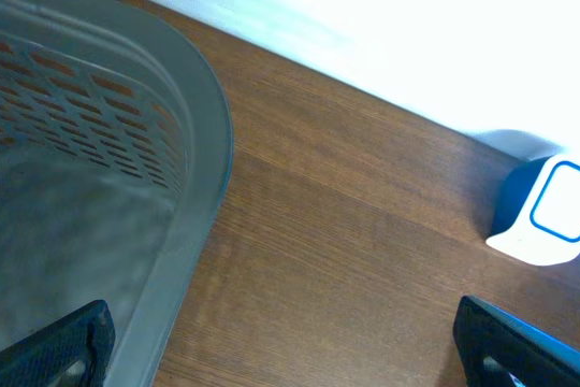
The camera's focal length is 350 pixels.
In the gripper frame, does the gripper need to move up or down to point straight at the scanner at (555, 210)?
down

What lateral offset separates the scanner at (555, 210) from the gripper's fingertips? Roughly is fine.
32 centimetres to the right

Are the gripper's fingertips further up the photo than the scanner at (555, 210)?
no

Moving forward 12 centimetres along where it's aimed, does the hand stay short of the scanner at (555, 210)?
yes

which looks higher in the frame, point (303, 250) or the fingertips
point (303, 250)

